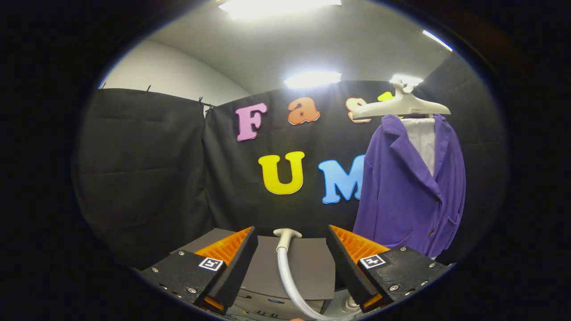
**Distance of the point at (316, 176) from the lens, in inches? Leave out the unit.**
35.6

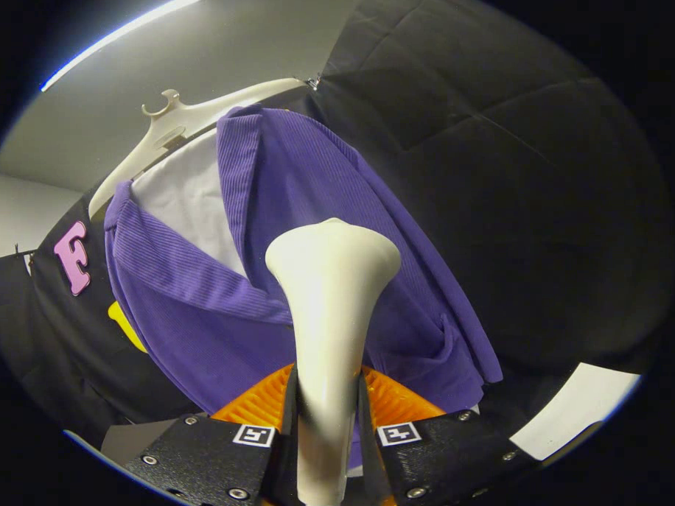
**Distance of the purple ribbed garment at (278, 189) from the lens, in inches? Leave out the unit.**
8.2

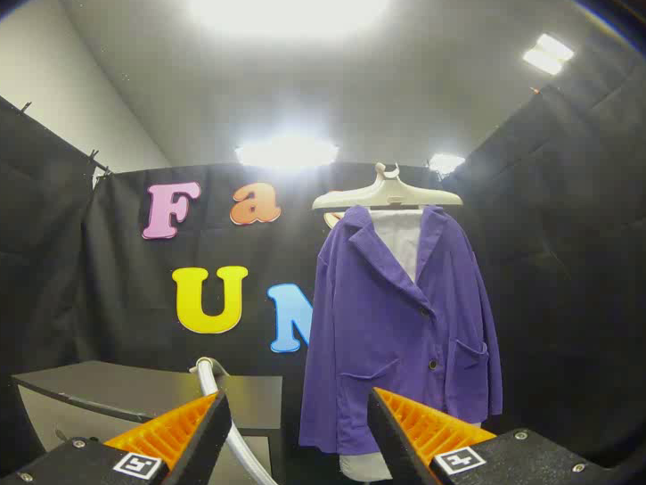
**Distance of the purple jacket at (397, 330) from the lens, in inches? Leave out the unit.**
21.5

